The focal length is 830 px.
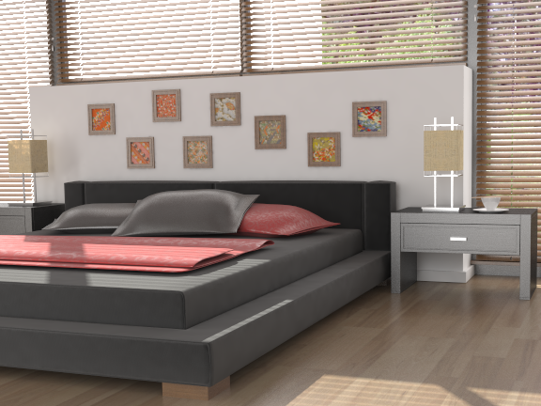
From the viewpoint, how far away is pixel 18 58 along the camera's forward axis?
601cm

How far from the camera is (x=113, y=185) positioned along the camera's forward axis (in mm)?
5243

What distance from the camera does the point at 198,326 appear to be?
2735 mm

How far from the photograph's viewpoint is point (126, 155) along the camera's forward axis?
541cm

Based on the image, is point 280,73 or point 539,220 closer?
point 539,220

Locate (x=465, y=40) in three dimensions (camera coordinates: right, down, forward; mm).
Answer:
(1123, -932, 4815)

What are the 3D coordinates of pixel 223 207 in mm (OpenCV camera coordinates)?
(-248, 23, 4360)

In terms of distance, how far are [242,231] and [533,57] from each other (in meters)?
1.95

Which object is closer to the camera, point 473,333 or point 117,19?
point 473,333

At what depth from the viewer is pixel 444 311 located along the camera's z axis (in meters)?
3.84

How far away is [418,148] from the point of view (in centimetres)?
468

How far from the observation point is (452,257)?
15.3 feet

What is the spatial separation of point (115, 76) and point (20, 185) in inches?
44.1

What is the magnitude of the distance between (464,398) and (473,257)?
2.49 m

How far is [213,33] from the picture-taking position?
5.43 m

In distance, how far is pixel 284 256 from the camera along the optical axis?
3554 mm

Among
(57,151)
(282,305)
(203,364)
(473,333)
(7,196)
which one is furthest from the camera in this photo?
(7,196)

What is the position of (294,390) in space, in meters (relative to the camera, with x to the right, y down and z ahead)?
(0.08, 0.60, 2.63)

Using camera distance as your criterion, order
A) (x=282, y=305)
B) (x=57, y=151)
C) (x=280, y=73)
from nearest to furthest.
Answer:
1. (x=282, y=305)
2. (x=280, y=73)
3. (x=57, y=151)

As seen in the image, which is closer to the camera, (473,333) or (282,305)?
(282,305)

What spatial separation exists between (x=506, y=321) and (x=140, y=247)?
5.27 ft

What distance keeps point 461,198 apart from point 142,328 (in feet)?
8.00

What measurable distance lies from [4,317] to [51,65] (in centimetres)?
335
